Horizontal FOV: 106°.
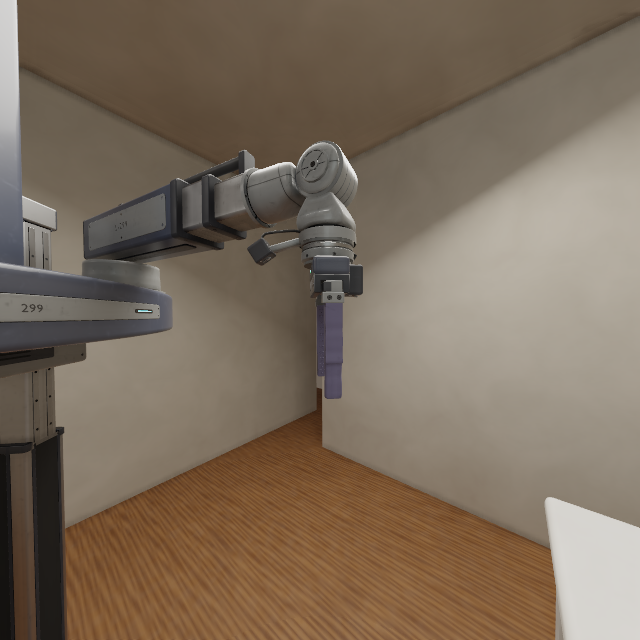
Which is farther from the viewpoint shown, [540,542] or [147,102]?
[147,102]

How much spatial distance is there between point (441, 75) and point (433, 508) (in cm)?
240.6

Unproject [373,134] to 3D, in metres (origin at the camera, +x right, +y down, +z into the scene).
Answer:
(0.366, -1.267, 1.627)

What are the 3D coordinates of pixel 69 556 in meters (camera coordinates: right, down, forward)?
(-1.216, 1.148, 1.156)

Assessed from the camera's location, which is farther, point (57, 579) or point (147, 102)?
point (147, 102)

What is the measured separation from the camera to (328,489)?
1594 millimetres

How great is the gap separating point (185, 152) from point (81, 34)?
722 millimetres

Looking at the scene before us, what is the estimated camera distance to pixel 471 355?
54.45 inches

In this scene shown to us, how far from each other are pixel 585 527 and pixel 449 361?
103.1cm

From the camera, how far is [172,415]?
171.1 cm

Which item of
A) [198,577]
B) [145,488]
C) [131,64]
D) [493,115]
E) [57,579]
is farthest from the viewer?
[145,488]

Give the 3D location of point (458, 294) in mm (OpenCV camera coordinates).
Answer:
(826, -152, 1420)

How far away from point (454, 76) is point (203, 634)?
2.685 metres

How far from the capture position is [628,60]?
1006 mm

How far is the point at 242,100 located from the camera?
1366mm

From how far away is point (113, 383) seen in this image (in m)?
1.459

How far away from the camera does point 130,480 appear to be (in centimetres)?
152.8

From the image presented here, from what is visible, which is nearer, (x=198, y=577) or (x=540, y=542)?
(x=198, y=577)

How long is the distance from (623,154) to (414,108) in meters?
1.006

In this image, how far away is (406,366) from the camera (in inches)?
63.99

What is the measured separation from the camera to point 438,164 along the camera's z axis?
147.8 centimetres

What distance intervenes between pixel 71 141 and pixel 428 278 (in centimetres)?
219.8

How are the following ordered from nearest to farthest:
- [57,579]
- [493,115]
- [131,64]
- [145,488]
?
[57,579] → [131,64] → [493,115] → [145,488]
